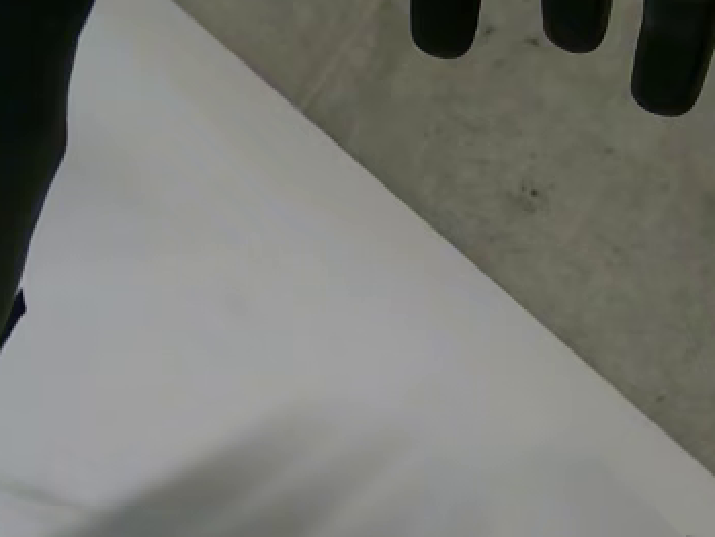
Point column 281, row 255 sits 447 millimetres from the camera.
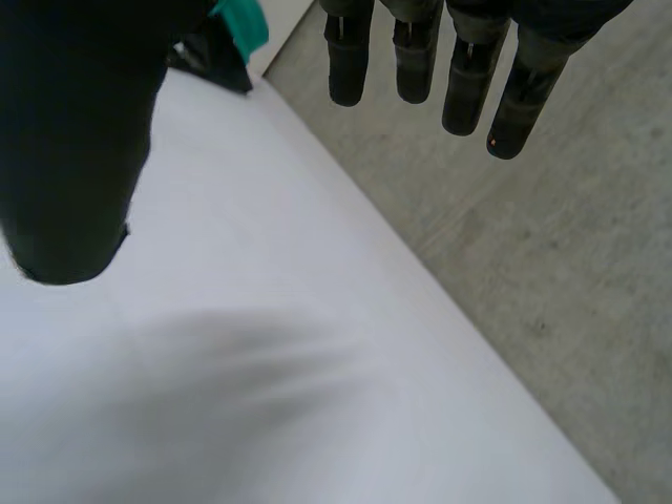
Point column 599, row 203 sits 564 millimetres from the camera.
